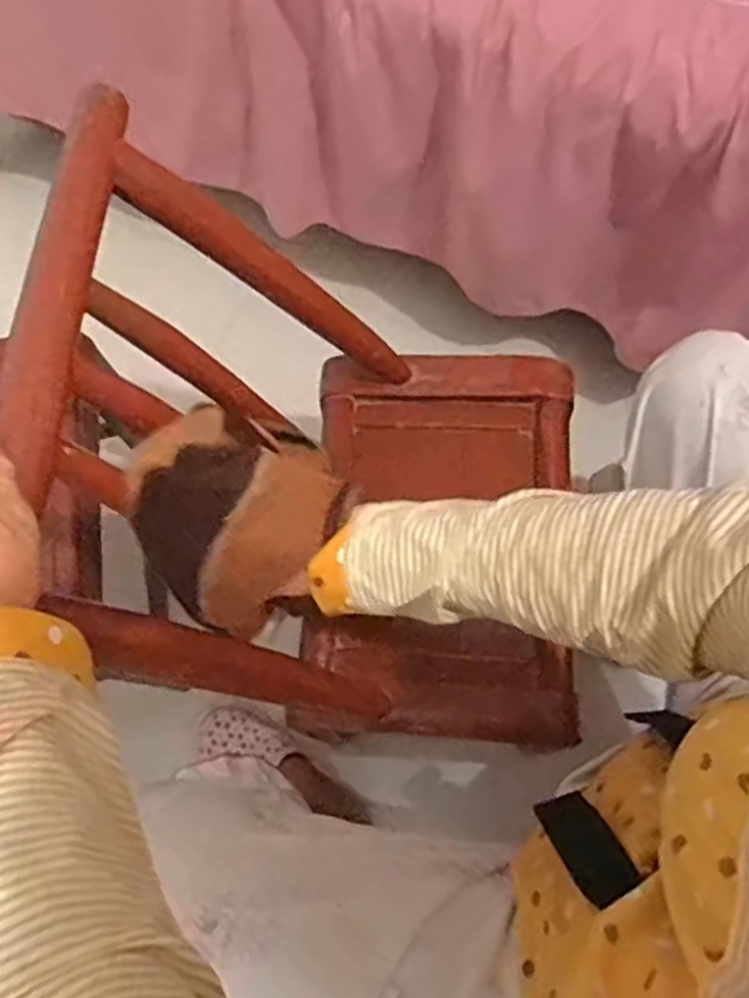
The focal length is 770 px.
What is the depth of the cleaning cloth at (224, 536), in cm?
49.9
